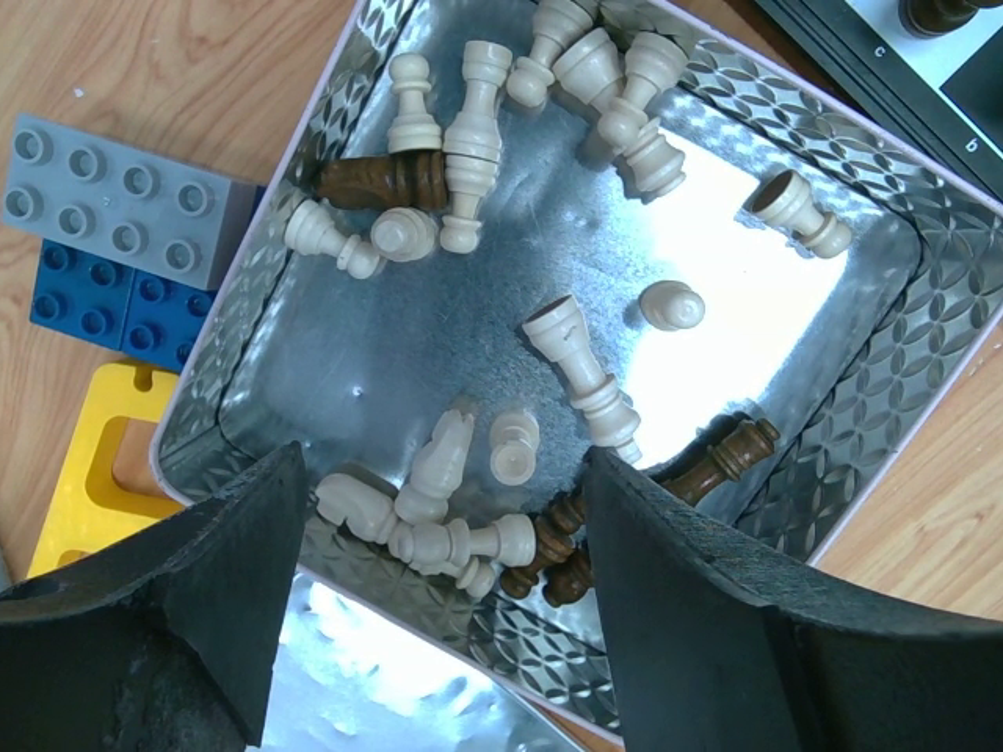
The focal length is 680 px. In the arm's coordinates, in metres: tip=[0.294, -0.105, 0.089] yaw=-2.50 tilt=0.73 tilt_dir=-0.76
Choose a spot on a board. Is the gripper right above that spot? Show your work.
Board: pixel (944, 86)
Where the gripper would land: (477, 395)
Error right in the picture ≈ 0.122 m
Error up in the picture ≈ 0.092 m
Picture right, in the arm's axes = (cos(yaw), sin(yaw)) = (cos(-2.50), sin(-2.50)) = (-0.801, -0.598)
Picture up, in the arm's axes = (-sin(yaw), cos(yaw)) = (0.598, -0.801)
Move = error right × picture right + error up × picture up = 0.122 × (-0.801, -0.598) + 0.092 × (0.598, -0.801) = (-0.043, -0.147) m
New position = tip + move = (0.294, -0.105) + (-0.043, -0.147) = (0.251, -0.252) m
Length of the move = √((-0.043)² + (-0.147)²) = 0.153 m
Lined up (within 0.02 m)? 0.153 ≥ 0.02, so no
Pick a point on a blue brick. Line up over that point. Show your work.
Blue brick: pixel (85, 282)
Where the gripper would land: (477, 395)
Error right in the picture ≈ -0.123 m
Error up in the picture ≈ 0.034 m
Picture right, in the arm's axes = (cos(yaw), sin(yaw)) = (cos(-2.50), sin(-2.50)) = (-0.801, -0.598)
Picture up, in the arm's axes = (-sin(yaw), cos(yaw)) = (0.598, -0.801)
Move = error right × picture right + error up × picture up = -0.123 × (-0.801, -0.598) + 0.034 × (0.598, -0.801) = (0.119, 0.046) m
New position = tip + move = (0.294, -0.105) + (0.119, 0.046) = (0.413, -0.059) m
Length of the move = √(0.119² + 0.046²) = 0.128 m
Lined up already (within 0.02 m)? 0.128 ≥ 0.02, so no
